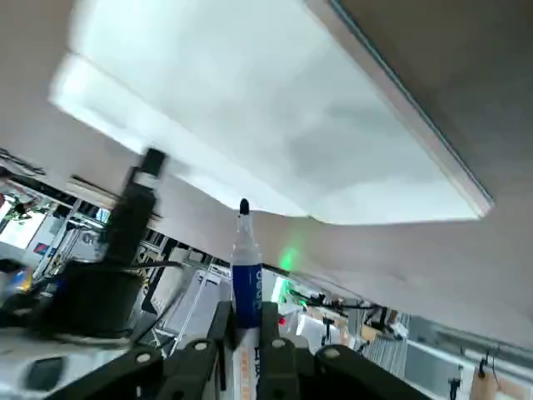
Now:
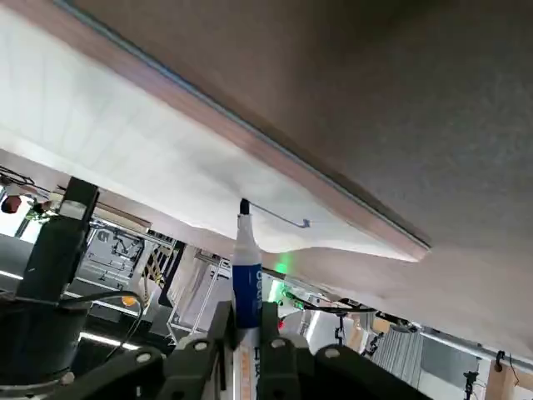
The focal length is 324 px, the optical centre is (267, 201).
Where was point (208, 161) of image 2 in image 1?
[345, 111]
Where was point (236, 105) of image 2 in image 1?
[400, 60]
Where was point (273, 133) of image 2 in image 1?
[416, 85]
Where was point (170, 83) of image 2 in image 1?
[361, 39]
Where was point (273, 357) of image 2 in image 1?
on the gripper
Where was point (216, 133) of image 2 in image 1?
[377, 82]
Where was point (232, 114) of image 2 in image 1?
[392, 68]
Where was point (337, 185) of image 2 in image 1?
[444, 135]
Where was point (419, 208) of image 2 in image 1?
[507, 154]
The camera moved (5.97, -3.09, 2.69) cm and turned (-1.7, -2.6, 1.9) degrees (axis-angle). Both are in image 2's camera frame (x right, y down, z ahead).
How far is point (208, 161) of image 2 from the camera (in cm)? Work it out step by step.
In image 1: (345, 111)
Lens distortion: small
Corrected for the turn = (345, 111) rotated by (1.7, 2.6, -1.9) degrees = (358, 97)
Parallax in x = 358 - 208 = 150 px
Pixels from centre = 358 - 267 = 91 px
Depth = (focal length * move right - pixels from centre * move ahead) / parallax = (324 * 5.97 - 91 * 2.69) / 150 = (1934.28 - 244.79) / 150 = 1689.49 / 150 = 11.3 cm
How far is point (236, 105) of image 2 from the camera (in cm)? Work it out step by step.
In image 1: (400, 60)
Lens distortion: small
Corrected for the turn = (400, 60) rotated by (1.7, 2.6, -1.9) degrees = (414, 41)
Parallax in x = 414 - 236 = 178 px
Pixels from centre = 414 - 267 = 147 px
Depth = (focal length * move right - pixels from centre * move ahead) / parallax = (324 * 5.97 - 147 * 2.69) / 178 = (1934.28 - 395.43) / 178 = 1538.85 / 178 = 8.6 cm
